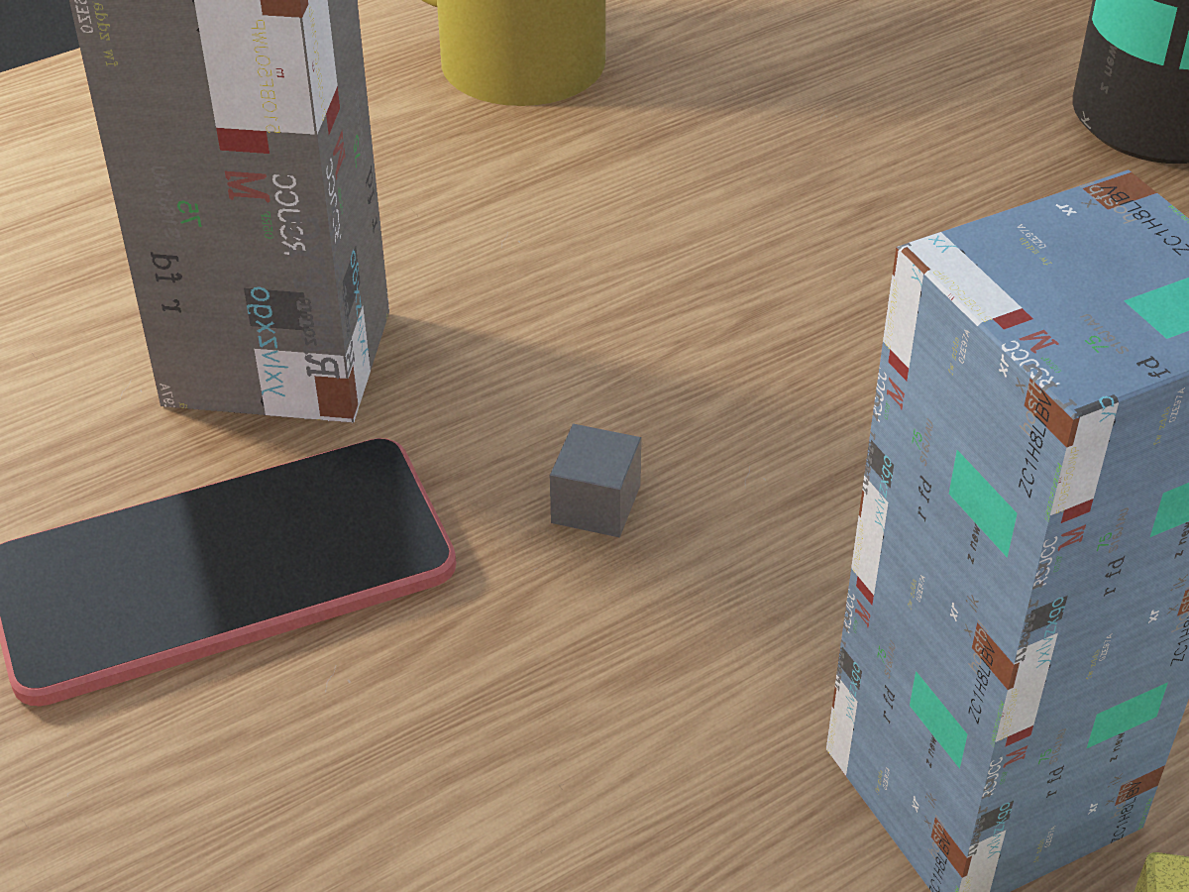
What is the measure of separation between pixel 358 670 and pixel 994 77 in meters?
0.445

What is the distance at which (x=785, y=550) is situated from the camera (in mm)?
640

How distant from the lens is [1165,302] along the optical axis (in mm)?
423

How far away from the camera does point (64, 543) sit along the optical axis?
0.632 metres

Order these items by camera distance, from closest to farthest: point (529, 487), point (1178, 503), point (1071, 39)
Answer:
point (1178, 503) < point (529, 487) < point (1071, 39)

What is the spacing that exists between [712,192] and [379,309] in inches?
6.54

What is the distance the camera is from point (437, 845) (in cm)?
55.3

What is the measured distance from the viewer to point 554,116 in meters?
0.837

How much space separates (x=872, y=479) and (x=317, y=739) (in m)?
0.205

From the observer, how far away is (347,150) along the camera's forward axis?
641mm

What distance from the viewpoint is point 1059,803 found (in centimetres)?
51.7

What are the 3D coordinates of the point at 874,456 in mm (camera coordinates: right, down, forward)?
(74, 3, 485)

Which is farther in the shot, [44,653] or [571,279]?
[571,279]

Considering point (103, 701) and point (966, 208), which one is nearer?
point (103, 701)

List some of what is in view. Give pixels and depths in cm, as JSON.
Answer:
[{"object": "box", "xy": [1024, 539], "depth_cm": 43.0}]

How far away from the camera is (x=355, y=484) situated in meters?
0.653

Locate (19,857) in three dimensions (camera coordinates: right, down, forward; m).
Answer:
(-0.173, 0.124, 0.550)

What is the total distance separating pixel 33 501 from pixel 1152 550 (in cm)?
39.9
